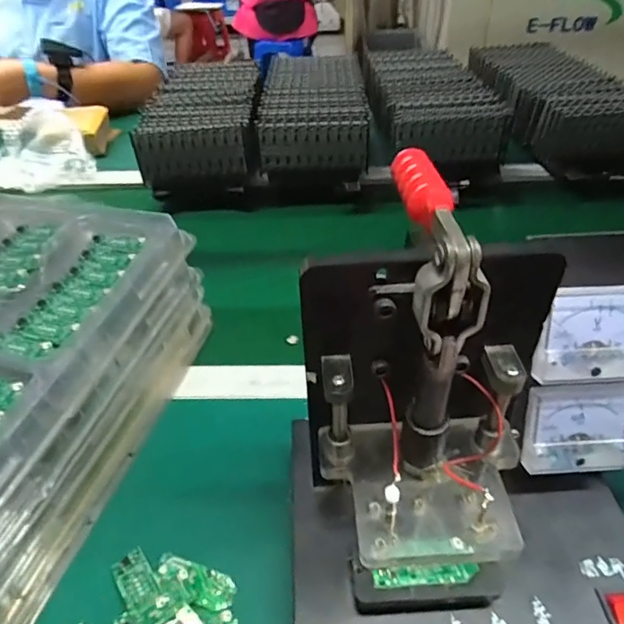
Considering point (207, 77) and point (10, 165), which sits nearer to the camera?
point (10, 165)

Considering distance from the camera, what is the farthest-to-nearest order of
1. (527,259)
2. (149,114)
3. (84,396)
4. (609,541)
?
(149,114), (84,396), (609,541), (527,259)

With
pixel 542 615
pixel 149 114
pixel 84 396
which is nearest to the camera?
pixel 542 615

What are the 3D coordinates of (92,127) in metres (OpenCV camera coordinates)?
(-0.407, -0.342, 0.932)

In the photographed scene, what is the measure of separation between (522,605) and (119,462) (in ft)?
1.018

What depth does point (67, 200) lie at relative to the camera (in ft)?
2.695

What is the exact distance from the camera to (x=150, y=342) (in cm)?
44.3

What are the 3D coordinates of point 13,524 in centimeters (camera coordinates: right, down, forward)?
(-18.8, 13.4, 31.7)

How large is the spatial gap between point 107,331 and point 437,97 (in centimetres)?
65.8

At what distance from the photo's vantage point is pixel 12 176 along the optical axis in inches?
31.75

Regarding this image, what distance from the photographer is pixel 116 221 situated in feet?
1.633

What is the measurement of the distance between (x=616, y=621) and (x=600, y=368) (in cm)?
14.0

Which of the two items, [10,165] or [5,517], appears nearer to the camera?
[5,517]

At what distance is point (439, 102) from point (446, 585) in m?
0.710

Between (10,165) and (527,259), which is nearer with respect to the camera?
(527,259)

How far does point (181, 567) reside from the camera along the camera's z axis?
0.357 m

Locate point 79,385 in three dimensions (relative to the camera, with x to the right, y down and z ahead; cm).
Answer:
(-16.9, 5.3, 36.4)

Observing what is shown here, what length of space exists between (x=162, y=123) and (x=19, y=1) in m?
0.668

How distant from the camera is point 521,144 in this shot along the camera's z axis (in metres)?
0.854

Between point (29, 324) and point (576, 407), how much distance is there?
1.313 feet

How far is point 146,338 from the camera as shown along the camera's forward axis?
17.26 inches

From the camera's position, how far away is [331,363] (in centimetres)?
26.1

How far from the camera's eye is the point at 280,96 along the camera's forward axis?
2.721 ft
